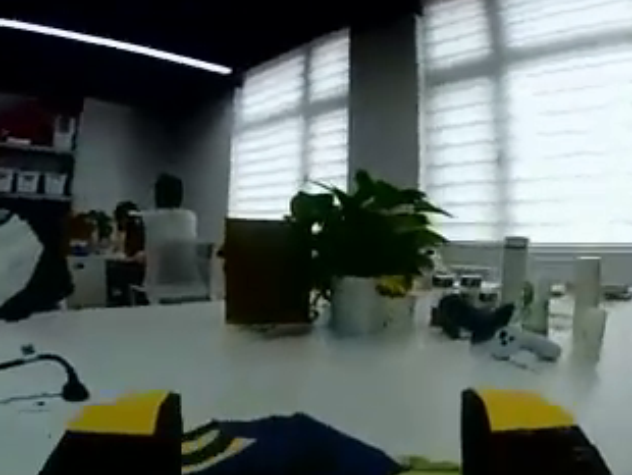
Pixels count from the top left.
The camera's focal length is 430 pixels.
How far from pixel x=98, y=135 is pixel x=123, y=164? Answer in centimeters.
49cm
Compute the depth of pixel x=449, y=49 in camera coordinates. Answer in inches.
102in
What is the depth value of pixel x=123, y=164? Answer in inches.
195in
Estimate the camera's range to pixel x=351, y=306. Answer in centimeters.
95cm
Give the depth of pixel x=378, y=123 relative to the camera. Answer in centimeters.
299cm
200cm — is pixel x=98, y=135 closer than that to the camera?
Nope
